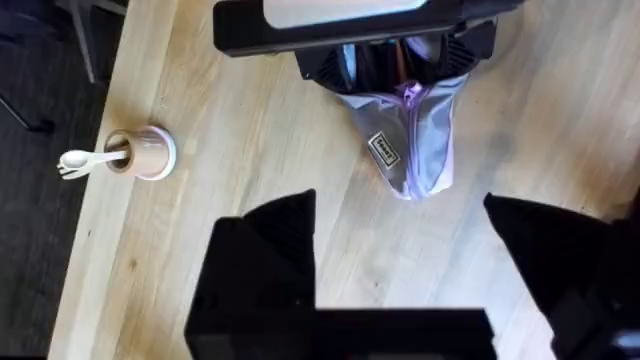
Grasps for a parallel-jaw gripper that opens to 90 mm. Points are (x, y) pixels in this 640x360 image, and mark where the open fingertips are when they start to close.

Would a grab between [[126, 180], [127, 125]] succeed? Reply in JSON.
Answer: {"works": true}

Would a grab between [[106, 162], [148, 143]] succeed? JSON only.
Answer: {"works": false, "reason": "finger_hits_object"}

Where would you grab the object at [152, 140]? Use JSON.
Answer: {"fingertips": [[112, 128], [135, 178]]}

